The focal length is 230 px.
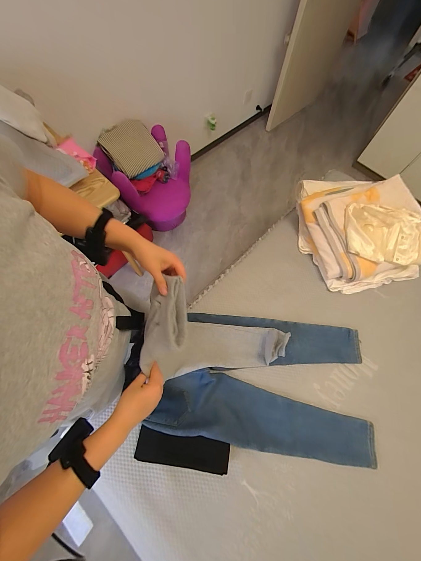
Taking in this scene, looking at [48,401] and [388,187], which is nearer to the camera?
[48,401]

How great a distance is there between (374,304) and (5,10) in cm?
182.8

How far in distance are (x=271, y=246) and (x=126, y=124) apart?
985 millimetres

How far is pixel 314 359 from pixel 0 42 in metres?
1.787

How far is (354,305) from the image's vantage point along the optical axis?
3.069 feet

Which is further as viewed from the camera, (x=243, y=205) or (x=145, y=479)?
(x=243, y=205)

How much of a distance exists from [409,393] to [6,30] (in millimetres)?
2117

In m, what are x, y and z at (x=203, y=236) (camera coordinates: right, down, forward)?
(-0.049, -0.311, 1.620)

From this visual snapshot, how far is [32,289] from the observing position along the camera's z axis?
0.220 metres

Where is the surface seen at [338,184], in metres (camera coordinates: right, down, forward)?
(0.579, -0.437, 1.039)

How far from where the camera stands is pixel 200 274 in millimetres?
1522

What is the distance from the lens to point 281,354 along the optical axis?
790 mm

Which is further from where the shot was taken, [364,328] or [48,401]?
[364,328]

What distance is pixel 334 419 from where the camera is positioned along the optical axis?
0.772m

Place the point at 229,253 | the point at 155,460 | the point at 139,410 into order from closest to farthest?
the point at 139,410 → the point at 155,460 → the point at 229,253

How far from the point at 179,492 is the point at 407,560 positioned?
0.712 metres

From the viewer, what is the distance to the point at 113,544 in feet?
3.383

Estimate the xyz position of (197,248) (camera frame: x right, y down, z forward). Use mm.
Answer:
(-94, -225, 1598)

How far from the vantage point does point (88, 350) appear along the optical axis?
0.931ft

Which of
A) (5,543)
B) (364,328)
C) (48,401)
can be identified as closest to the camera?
(48,401)

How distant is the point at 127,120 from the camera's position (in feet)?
3.936

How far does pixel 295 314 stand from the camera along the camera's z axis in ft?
2.959

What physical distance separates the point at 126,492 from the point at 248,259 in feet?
2.970
